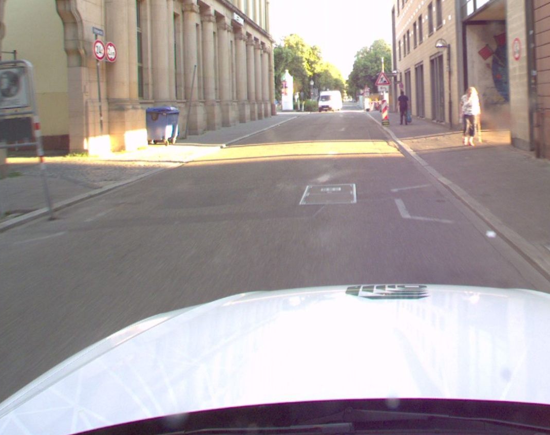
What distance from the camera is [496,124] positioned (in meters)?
17.8

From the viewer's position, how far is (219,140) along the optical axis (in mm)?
21280

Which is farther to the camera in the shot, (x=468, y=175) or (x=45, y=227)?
(x=468, y=175)

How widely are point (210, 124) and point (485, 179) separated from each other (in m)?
20.0

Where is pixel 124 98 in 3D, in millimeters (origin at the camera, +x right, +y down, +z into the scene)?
(-4610, -3725, 16511)

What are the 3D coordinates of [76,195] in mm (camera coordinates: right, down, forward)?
(-3432, -487, 10032)

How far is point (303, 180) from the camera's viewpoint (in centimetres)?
955

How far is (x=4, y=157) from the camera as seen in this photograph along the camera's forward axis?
12.1 metres

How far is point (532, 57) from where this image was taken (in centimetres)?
943

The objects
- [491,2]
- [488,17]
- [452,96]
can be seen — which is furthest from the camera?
[452,96]

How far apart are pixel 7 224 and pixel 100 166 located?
6.06m

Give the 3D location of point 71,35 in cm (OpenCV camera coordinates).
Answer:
(-561, -507, 1469)

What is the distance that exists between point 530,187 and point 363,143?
33.6 feet

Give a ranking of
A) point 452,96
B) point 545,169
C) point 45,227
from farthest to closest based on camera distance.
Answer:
point 452,96
point 545,169
point 45,227

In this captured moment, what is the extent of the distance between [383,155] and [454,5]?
330 inches

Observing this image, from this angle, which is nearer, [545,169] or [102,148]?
[545,169]

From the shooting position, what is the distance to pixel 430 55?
23.5 m

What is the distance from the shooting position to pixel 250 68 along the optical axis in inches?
1441

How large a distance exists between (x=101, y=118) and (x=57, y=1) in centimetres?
413

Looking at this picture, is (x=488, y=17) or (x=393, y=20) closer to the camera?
(x=488, y=17)

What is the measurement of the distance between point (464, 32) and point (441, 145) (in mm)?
6097

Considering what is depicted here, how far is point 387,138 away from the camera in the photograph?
1910cm

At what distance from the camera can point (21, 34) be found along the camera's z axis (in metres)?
16.3
